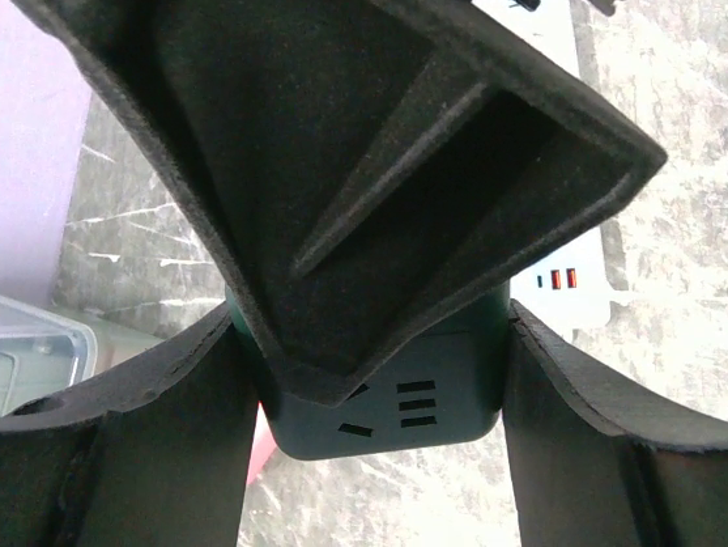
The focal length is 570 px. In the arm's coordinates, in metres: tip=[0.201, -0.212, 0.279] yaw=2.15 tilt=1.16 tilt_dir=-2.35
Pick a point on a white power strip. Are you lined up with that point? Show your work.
White power strip: pixel (571, 305)
Spot straight below the gripper: (569, 341)
Gap right in the image ≈ 0.005 m
Gap up in the image ≈ 0.023 m
Image right, in the arm's axes = (cos(yaw), sin(yaw)) = (cos(2.15), sin(2.15)) = (-0.547, 0.837)
Image up, in the arm's axes = (-sin(yaw), cos(yaw)) = (-0.837, -0.547)
Move = gap right × image right + gap up × image up = 0.005 × (-0.547, 0.837) + 0.023 × (-0.837, -0.547) = (-0.022, -0.008) m
Goal = tip + move = (0.201, -0.212) + (-0.022, -0.008) = (0.179, -0.220) m
Length of the move = √((-0.022)² + (-0.008)²) = 0.023 m
Lined up (within 0.02 m)? 0.023 ≥ 0.02, so no
